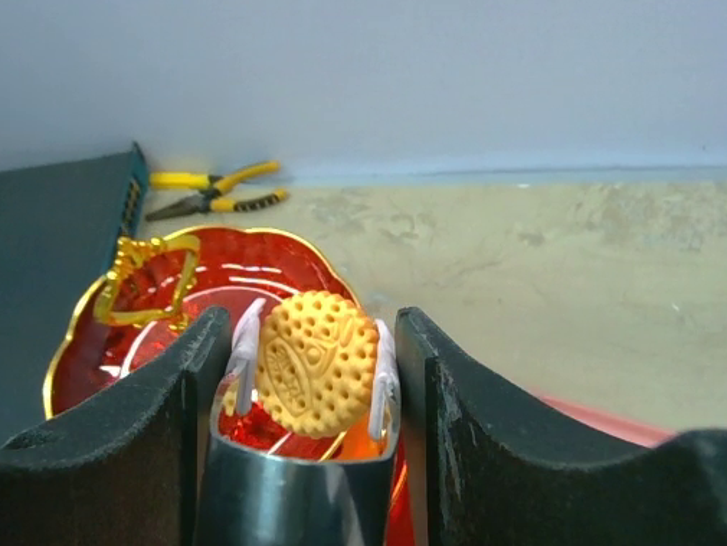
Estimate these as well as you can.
Q: The point at x=141, y=278 or the point at x=611, y=103: which one is nearer the camera?
A: Of the two, the point at x=141, y=278 and the point at x=611, y=103, the one nearest the camera is the point at x=141, y=278.
Q: In this picture, how far from the camera is the point at x=127, y=480?
A: The point at x=127, y=480 is at a depth of 0.07 m.
Q: Pick the nearer of the point at x=223, y=314 and the point at x=218, y=128.
A: Between the point at x=223, y=314 and the point at x=218, y=128, the one that comes first in depth is the point at x=223, y=314.
